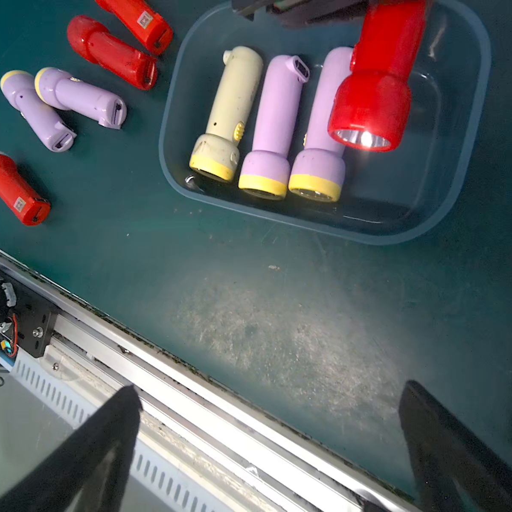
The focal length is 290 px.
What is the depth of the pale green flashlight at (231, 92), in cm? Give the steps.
Real size: about 12.4 cm
Edges: (210, 176), (244, 46)
Size in pixels = sqrt((244 - 210)^2 + (176 - 46)^2) = 134 px
Distance from the camera = focal length * real size / size in pixels = 290 * 12.4 / 134 = 26.8 cm
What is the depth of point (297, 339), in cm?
27.9
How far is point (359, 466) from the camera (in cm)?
25.6
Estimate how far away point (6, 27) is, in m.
0.467
